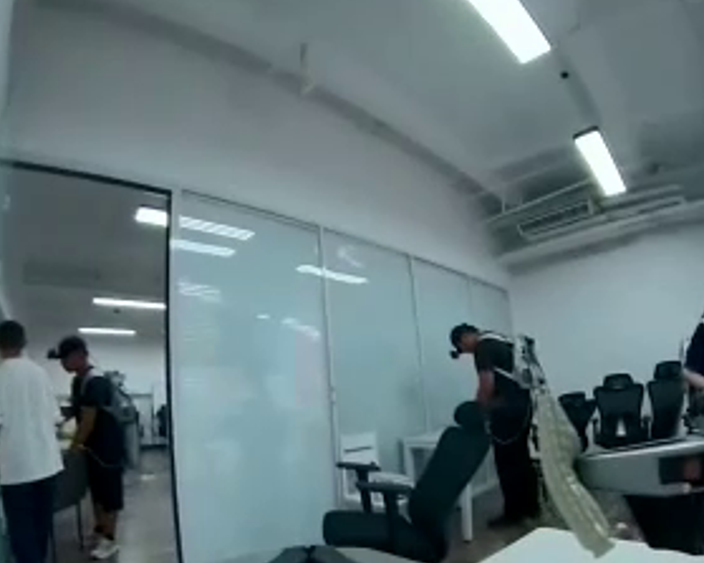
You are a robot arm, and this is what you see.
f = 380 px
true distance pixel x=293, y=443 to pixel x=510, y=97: 3.36 meters.
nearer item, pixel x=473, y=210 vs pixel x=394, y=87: Pixel x=394, y=87.
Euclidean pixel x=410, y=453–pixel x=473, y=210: 3.28 meters.
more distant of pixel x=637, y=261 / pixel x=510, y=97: Pixel x=637, y=261.
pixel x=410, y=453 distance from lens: 2.98 meters.
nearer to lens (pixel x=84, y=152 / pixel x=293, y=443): Pixel x=84, y=152.
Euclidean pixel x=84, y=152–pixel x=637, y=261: 5.31 meters.
